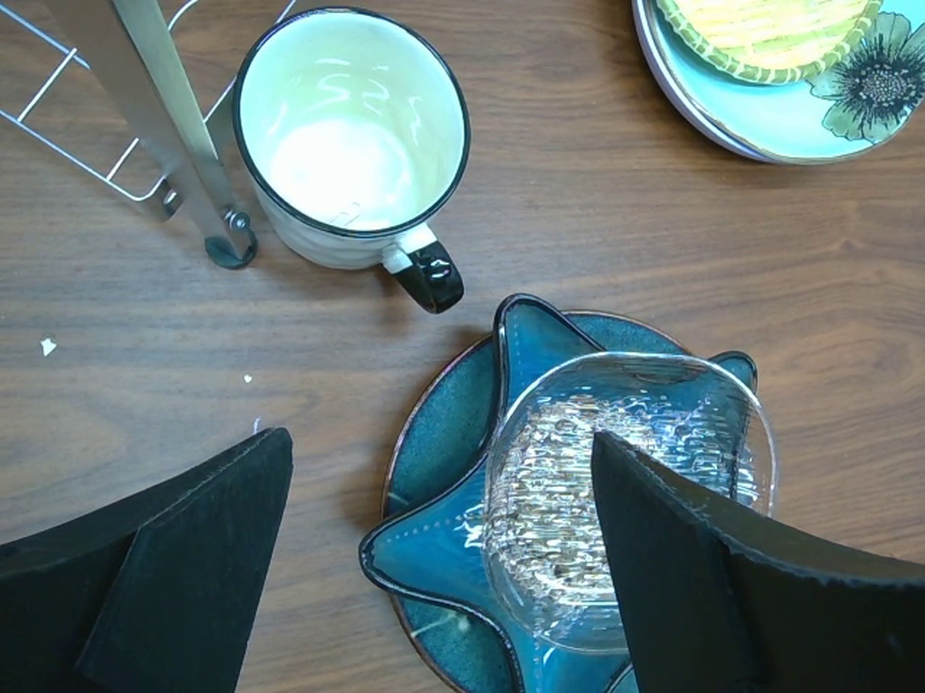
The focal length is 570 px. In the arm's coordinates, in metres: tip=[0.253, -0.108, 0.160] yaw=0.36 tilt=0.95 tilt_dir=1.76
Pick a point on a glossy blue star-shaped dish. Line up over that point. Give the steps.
Glossy blue star-shaped dish: pixel (422, 555)
Where the gripper would land: (383, 423)
Offset right in the image ≈ 0.013 m
Offset up in the image ≈ -0.056 m
Image right, in the arm's axes = (cos(yaw), sin(yaw)) = (cos(0.36), sin(0.36)) = (0.936, 0.352)
Image up, in the arm's axes = (-sin(yaw), cos(yaw)) = (-0.352, 0.936)
Move = offset right × image right + offset up × image up = 0.013 × (0.936, 0.352) + (-0.056) × (-0.352, 0.936) = (0.032, -0.048) m
Target = tip + move = (0.253, -0.108) + (0.032, -0.048) = (0.285, -0.156) m
Distance to move = √(0.032² + (-0.048)²) = 0.058 m
Lined up before moving (within 0.02 m)? 0.058 ≥ 0.02, so no
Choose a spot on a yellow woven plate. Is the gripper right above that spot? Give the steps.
Yellow woven plate: pixel (769, 42)
Where the gripper would land: (383, 423)
Offset right in the image ≈ 0.222 m
Offset up in the image ≈ 0.225 m
Image right, in the arm's axes = (cos(yaw), sin(yaw)) = (cos(0.36), sin(0.36)) = (0.936, 0.352)
Image up, in the arm's axes = (-sin(yaw), cos(yaw)) = (-0.352, 0.936)
Move = offset right × image right + offset up × image up = 0.222 × (0.936, 0.352) + 0.225 × (-0.352, 0.936) = (0.129, 0.289) m
Target = tip + move = (0.253, -0.108) + (0.129, 0.289) = (0.382, 0.181) m
Distance to move = √(0.129² + 0.289²) = 0.316 m
Lined up (within 0.02 m)? 0.316 ≥ 0.02, so no
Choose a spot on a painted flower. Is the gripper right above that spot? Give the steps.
Painted flower: pixel (875, 87)
Where the gripper would land: (383, 423)
Offset right in the image ≈ 0.302 m
Offset up in the image ≈ 0.210 m
Image right, in the arm's axes = (cos(yaw), sin(yaw)) = (cos(0.36), sin(0.36)) = (0.936, 0.352)
Image up, in the arm's axes = (-sin(yaw), cos(yaw)) = (-0.352, 0.936)
Move = offset right × image right + offset up × image up = 0.302 × (0.936, 0.352) + 0.210 × (-0.352, 0.936) = (0.209, 0.303) m
Target = tip + move = (0.253, -0.108) + (0.209, 0.303) = (0.462, 0.195) m
Distance to move = √(0.209² + 0.303²) = 0.368 m
Lined up (within 0.02 m)? 0.368 ≥ 0.02, so no
